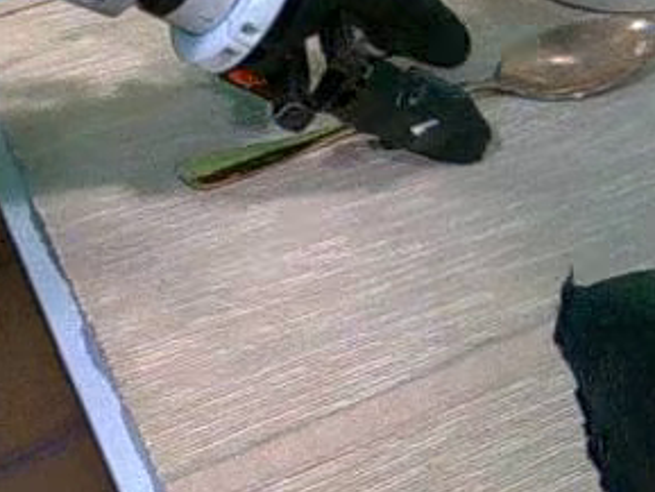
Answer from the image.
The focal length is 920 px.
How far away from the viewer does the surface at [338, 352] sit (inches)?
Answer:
11.9in
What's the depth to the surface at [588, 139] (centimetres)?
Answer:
37.4cm
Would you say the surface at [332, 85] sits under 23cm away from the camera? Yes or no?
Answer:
no
